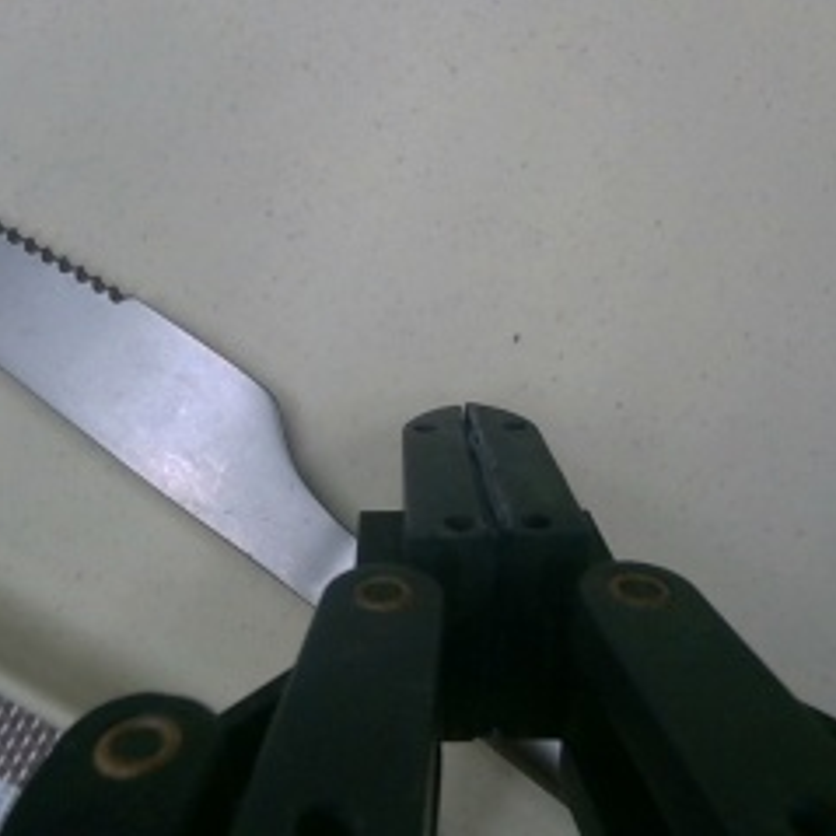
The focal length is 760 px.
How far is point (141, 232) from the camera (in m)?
0.12
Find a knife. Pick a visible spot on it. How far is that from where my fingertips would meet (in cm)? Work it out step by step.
Where the fingertips would meet: at (466, 467), depth ~ 11.4 cm
Knife: at (36, 341), depth ~ 11.9 cm
Forward = object depth - fingertip depth = 11.9 - 11.4 = 0.5 cm
Right of the fingertips ~ -6.7 cm
Down from the fingertips ~ -1.9 cm
Total distance = sqrt(forward**2 + right**2 + down**2) = sqrt(0.5**2 + (-6.7)**2 + (-1.9)**2) = 7.0 cm
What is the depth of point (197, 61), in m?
0.12
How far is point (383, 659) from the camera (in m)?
0.06
